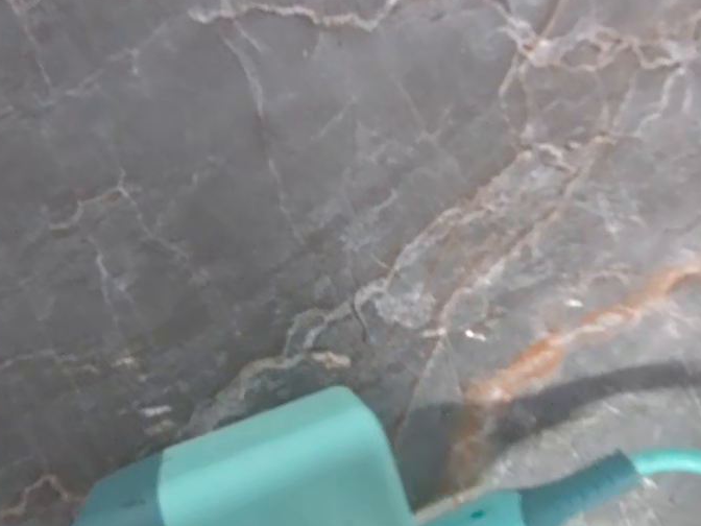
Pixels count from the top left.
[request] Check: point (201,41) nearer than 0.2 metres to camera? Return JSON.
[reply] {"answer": true}
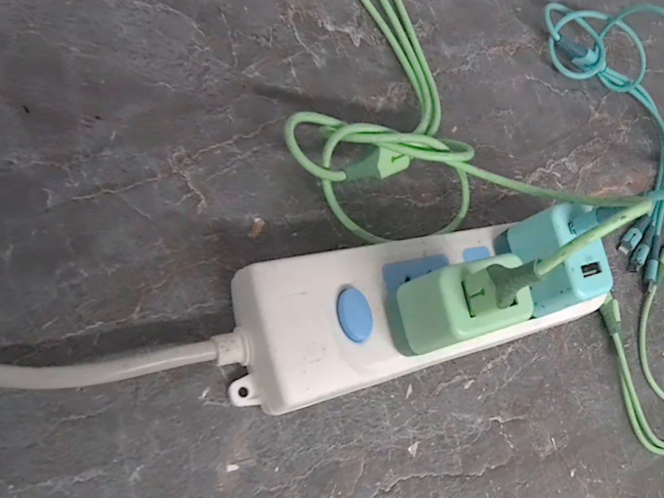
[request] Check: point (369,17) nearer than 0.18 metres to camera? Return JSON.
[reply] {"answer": false}
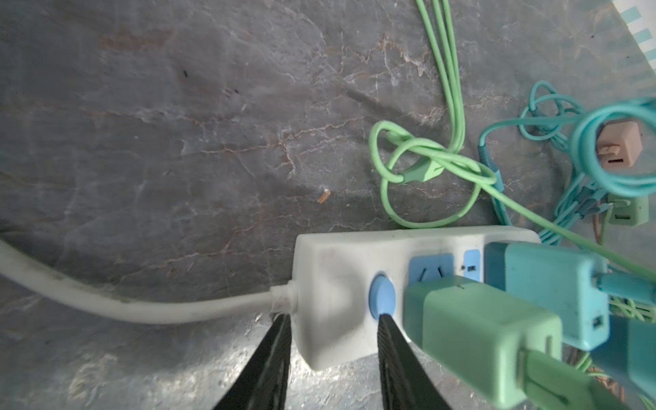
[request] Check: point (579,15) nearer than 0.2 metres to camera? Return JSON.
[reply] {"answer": false}
